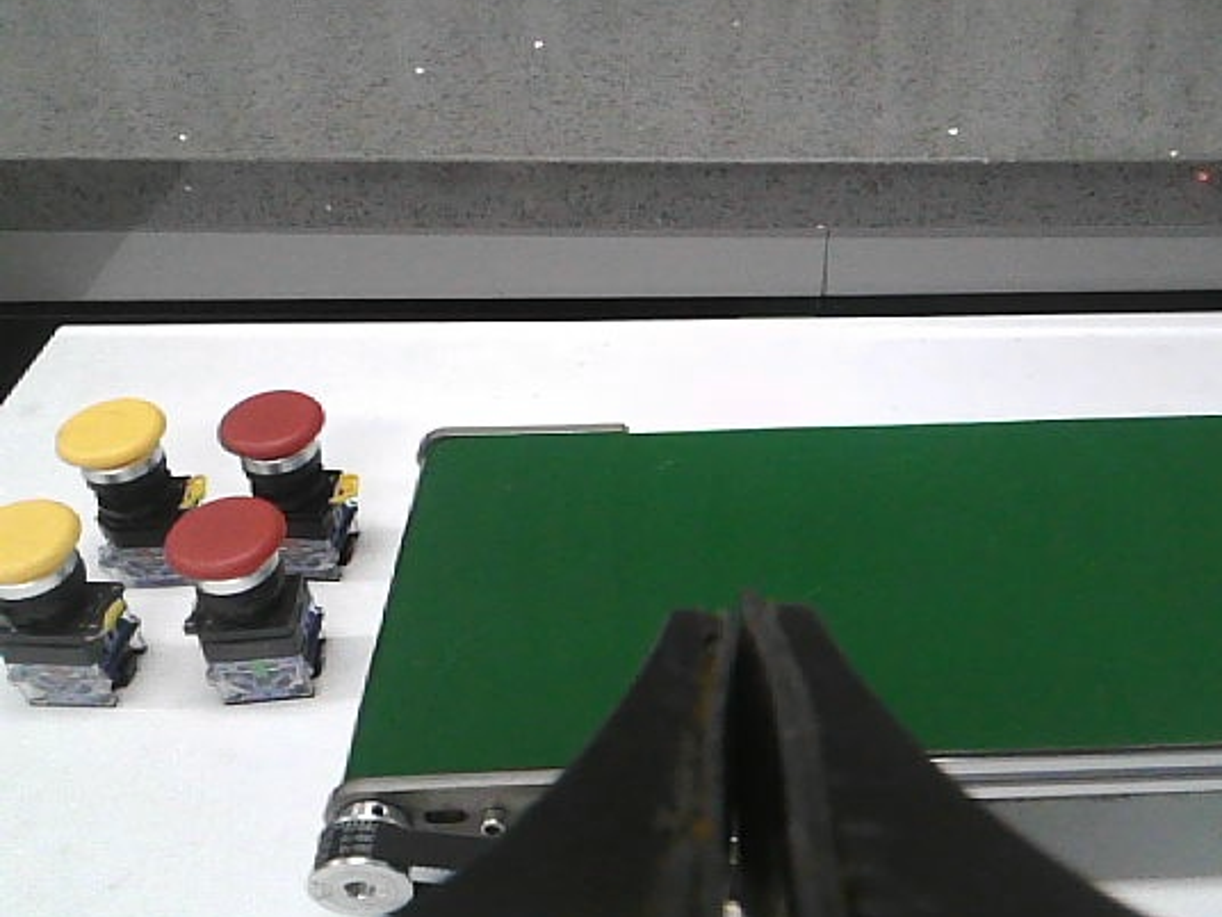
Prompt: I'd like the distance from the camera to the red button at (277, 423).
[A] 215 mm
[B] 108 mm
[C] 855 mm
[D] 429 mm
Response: [D]

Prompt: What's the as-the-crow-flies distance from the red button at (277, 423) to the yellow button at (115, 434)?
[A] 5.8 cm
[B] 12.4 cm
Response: [A]

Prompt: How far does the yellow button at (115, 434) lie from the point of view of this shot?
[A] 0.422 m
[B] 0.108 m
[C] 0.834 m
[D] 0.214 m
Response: [A]

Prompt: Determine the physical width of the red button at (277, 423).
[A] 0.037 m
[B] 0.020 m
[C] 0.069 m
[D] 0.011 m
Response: [A]

